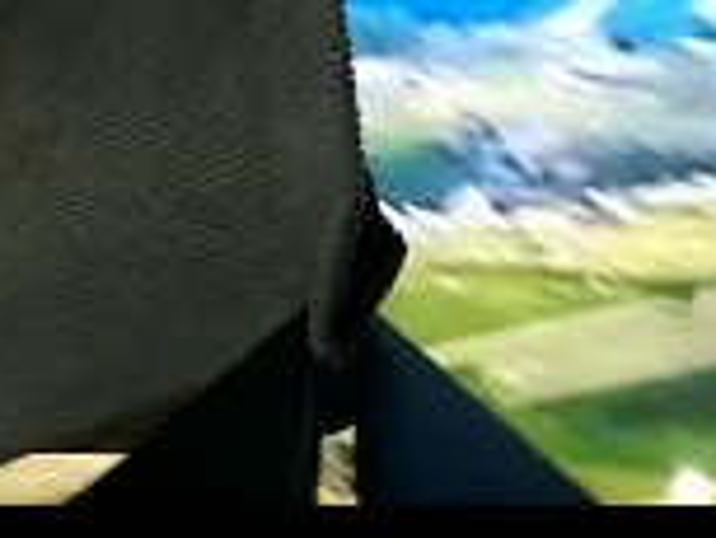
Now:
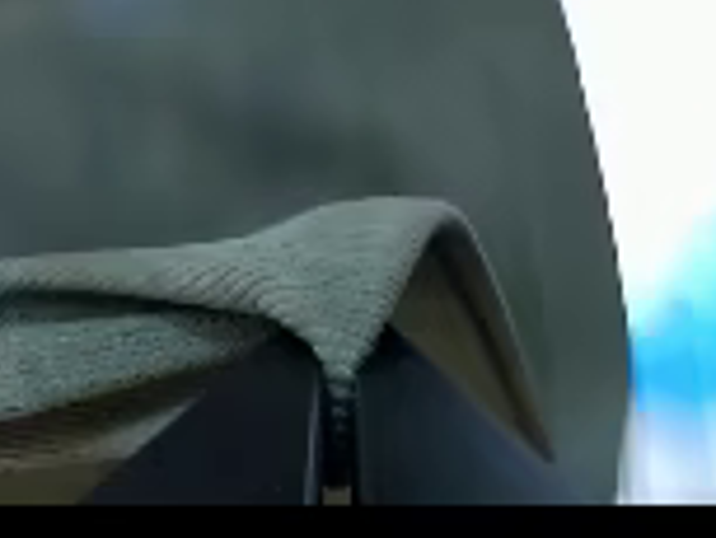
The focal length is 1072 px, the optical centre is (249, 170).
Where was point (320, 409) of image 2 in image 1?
on the gripper
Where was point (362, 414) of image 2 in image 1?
on the gripper
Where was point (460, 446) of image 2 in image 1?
on the gripper
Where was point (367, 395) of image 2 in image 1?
on the gripper
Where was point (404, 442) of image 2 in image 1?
on the gripper
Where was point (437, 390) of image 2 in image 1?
on the gripper
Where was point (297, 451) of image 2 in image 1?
on the gripper
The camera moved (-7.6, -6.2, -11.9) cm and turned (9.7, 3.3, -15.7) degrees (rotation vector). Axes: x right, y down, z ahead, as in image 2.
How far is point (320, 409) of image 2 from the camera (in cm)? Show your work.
Same point in image 1: it moves with the camera, so can't triangulate
Estimated depth ≈ 13.0 cm
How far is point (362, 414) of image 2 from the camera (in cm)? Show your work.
Same point in image 1: it moves with the camera, so can't triangulate
Estimated depth ≈ 12.7 cm
